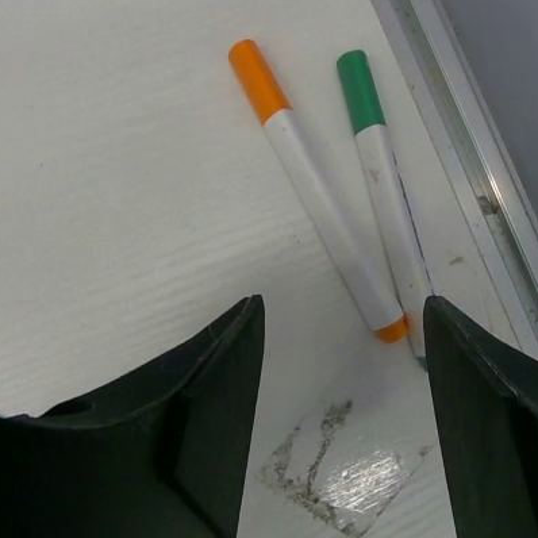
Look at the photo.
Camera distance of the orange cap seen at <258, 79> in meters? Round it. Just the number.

0.20

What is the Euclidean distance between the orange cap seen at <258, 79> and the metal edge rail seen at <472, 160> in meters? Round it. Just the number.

0.10

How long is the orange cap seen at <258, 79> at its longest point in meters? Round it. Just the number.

0.03

